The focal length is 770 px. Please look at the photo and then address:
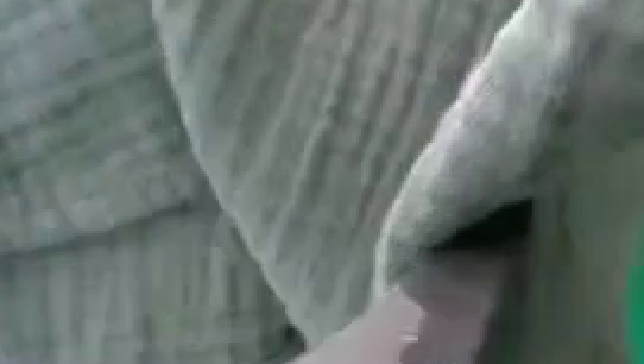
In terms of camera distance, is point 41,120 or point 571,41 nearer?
point 571,41

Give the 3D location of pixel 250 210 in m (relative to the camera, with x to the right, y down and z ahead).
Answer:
(-0.014, 0.006, 0.169)

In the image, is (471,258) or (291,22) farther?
(291,22)

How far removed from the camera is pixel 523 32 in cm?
8.1

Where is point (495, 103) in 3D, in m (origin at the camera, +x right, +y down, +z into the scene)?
(0.019, -0.008, 0.081)

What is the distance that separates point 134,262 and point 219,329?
2.4 cm

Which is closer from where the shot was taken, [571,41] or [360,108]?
[571,41]

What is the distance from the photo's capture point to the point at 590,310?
0.101m

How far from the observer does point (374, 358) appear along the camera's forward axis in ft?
0.210

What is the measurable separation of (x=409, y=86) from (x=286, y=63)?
25 millimetres

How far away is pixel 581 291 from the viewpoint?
98mm

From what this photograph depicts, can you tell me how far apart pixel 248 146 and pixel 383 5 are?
0.041 m

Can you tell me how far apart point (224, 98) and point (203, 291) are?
50 millimetres

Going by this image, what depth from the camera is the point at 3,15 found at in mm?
160

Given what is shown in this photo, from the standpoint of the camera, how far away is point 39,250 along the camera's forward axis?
0.187 metres

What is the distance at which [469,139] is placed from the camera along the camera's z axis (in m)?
0.083

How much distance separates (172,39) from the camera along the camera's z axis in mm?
153

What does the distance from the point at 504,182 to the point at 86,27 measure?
104mm

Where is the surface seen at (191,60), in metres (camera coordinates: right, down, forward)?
(-0.024, -0.023, 0.154)

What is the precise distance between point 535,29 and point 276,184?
0.092m

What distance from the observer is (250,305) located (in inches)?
7.32
